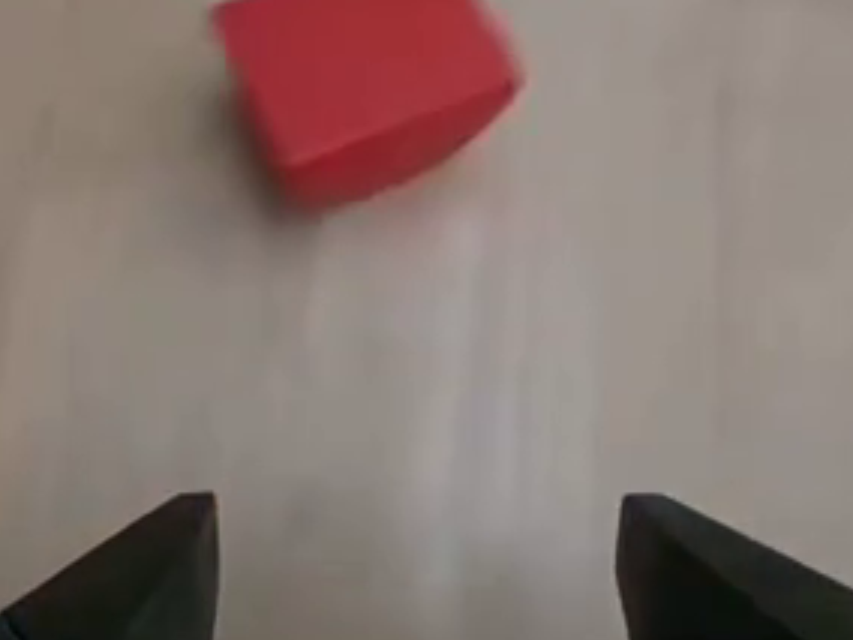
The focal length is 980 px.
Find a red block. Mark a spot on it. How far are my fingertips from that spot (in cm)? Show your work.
Where the fingertips would meet: at (418, 530), depth ≈ 10.9 cm
Red block: at (370, 61), depth ≈ 14.1 cm
Ahead = object depth − fingertip depth = 14.1 − 10.9 = 3.2 cm
Right of the fingertips ≈ -0.4 cm
Down from the fingertips ≈ -6.2 cm
Straight-line distance = √(ahead² + right² + down²) = √(3.2² + (-0.4)² + (-6.2)²) = 7.0 cm
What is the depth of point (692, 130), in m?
0.162
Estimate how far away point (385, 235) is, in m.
0.156
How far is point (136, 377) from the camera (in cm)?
14.9
